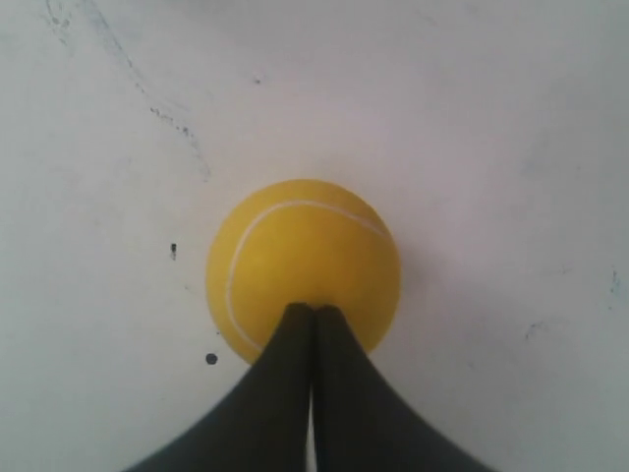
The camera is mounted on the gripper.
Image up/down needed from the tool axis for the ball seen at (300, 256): up
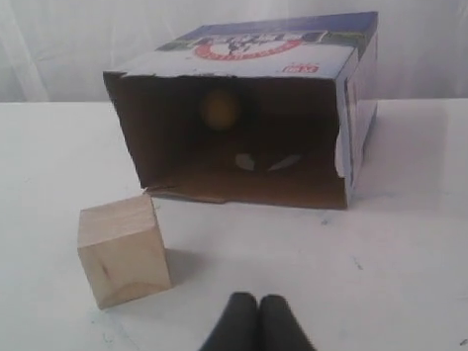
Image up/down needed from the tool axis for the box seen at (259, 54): up
